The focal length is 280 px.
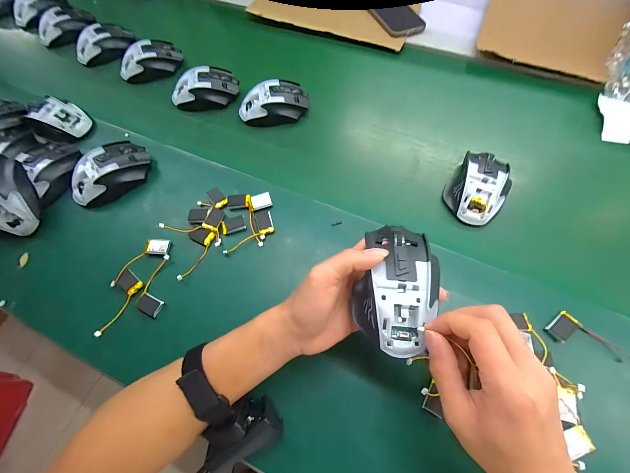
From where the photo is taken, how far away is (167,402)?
0.825ft

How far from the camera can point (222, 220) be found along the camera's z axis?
0.384 metres

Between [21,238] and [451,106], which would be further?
[451,106]

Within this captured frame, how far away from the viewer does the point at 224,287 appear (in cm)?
36.5

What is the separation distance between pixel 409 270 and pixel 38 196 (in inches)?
19.47

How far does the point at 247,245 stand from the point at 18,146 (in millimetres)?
397

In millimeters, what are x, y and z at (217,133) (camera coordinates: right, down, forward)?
(-167, -178, 484)

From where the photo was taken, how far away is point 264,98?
45.4 centimetres

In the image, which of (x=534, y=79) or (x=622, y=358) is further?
(x=534, y=79)

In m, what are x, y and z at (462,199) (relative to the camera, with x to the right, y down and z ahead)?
(0.194, -0.049, 0.371)

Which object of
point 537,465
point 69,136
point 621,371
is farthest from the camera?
point 69,136

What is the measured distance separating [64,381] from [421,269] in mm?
1468

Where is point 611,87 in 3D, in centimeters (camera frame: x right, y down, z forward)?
(48.1, -24.2, 45.6)

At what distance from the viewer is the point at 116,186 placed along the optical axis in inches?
15.92

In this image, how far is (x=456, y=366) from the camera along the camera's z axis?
0.207 m

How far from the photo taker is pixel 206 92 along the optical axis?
0.481 metres

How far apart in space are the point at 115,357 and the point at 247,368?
0.202m

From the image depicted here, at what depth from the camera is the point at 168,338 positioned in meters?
0.346

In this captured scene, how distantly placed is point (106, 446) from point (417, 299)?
11.36 inches

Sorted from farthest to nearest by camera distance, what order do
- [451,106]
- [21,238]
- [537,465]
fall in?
[451,106], [21,238], [537,465]

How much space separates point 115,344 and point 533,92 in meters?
0.743

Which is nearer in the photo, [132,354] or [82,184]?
[132,354]

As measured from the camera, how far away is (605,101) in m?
0.456
